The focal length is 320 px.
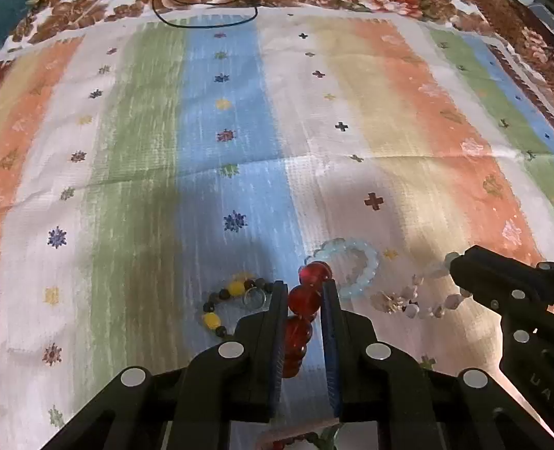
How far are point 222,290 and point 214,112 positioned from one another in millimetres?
225

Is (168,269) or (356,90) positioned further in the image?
(356,90)

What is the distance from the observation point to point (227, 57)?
0.434m

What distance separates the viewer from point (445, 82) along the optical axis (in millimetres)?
467

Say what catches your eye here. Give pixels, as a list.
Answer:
- pale blue bracelet (357, 268)

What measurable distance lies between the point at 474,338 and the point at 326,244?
0.576 ft

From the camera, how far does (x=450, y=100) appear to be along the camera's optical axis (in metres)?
0.440

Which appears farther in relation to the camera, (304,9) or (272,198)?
(304,9)

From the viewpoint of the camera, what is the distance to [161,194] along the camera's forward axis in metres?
0.309

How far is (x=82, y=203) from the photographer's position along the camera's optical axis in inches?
11.56

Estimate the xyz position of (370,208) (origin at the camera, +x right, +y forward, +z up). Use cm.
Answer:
(9.6, 31.7, 1.7)

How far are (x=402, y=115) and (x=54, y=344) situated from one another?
0.491 meters

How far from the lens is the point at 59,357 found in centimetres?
21.4

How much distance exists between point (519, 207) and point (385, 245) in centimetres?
23.2

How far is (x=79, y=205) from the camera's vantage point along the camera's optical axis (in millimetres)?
292

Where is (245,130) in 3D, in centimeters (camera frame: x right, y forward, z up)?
(-3.8, 36.1, 11.1)

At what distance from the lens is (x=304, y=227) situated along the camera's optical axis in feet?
0.991

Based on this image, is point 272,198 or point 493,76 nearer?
point 272,198
